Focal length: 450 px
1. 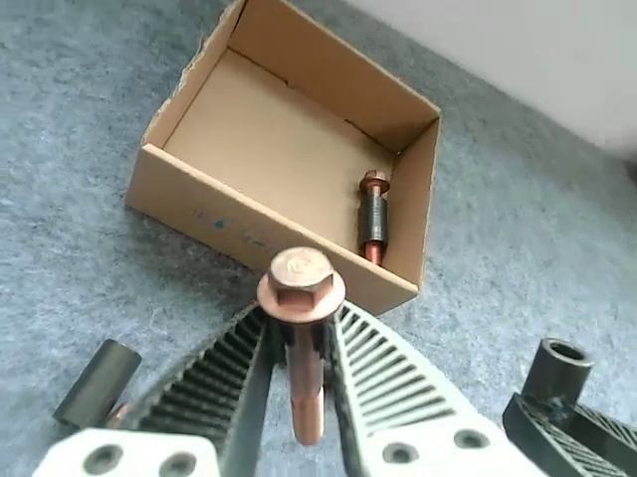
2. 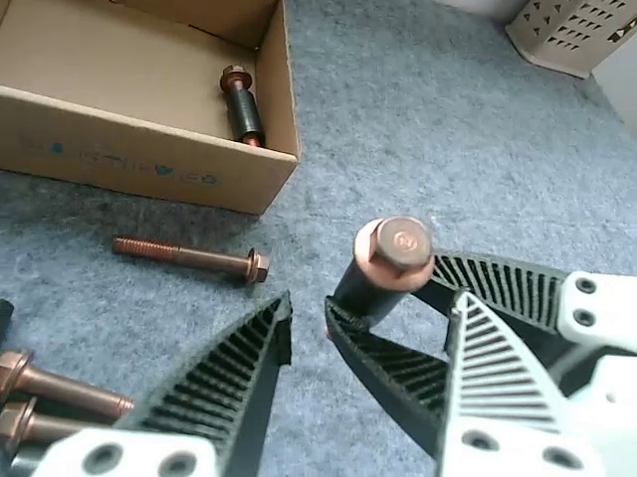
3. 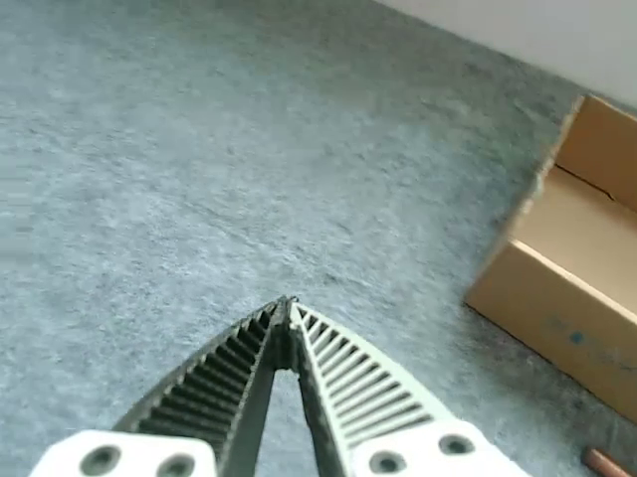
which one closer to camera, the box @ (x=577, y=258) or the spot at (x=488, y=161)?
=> box @ (x=577, y=258)
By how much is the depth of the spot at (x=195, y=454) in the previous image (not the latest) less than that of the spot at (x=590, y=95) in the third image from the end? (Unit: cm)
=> 41.9
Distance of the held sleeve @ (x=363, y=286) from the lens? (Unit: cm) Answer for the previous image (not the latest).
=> 11.5
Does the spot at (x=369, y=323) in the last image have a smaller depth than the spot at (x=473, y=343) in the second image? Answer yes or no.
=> no
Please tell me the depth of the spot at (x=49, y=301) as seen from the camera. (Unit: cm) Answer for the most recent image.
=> 19.6
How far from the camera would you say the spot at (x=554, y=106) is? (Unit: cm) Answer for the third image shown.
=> 35.2
